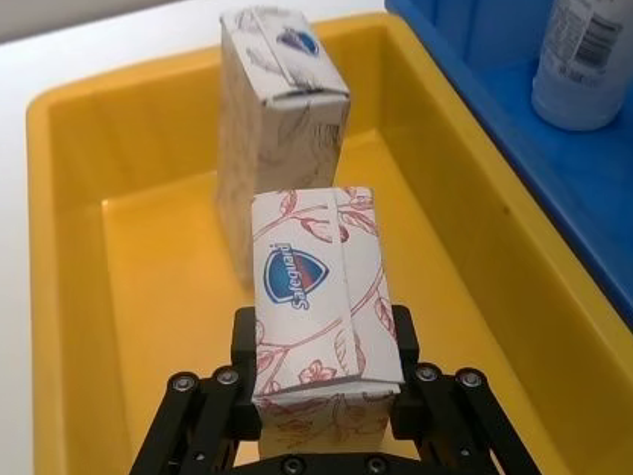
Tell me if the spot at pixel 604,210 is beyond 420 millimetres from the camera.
No.
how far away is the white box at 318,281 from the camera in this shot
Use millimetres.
About 150 millimetres.
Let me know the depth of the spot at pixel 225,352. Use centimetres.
About 25.7 centimetres.
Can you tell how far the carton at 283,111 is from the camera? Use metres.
About 0.198 metres.
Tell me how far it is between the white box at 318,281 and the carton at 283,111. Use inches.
About 2.8 inches.
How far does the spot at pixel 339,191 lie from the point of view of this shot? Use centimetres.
About 16.7 centimetres.
